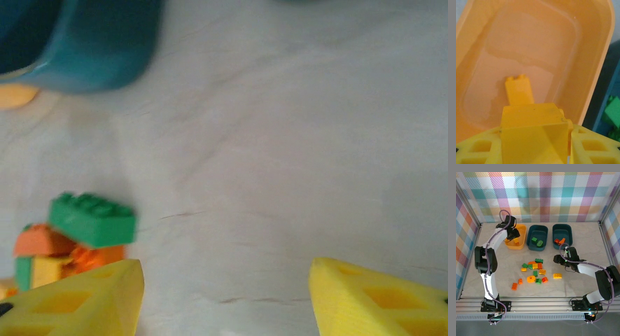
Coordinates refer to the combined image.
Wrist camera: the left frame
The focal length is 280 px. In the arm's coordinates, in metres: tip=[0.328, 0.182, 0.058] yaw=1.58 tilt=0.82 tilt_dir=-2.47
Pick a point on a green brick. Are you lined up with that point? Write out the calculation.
Green brick: at (91, 218)
Going straight down, the gripper lands at: (279, 254)
Gap right in the picture ≈ -0.110 m
Gap up in the picture ≈ 0.017 m
Picture right, in the arm's axes = (cos(yaw), sin(yaw)) = (cos(1.58), sin(1.58)) = (-0.009, 1.000)
Picture up, in the arm's axes = (-sin(yaw), cos(yaw)) = (-1.000, -0.009)
Move = gap right × picture right + gap up × picture up = -0.110 × (-0.009, 1.000) + 0.017 × (-1.000, -0.009) = (-0.016, -0.110) m
Goal = tip + move = (0.328, 0.182) + (-0.016, -0.110) = (0.312, 0.072) m
Length of the move = √((-0.016)² + (-0.110)²) = 0.111 m
Lined up (within 0.02 m)? 0.111 ≥ 0.02, so no
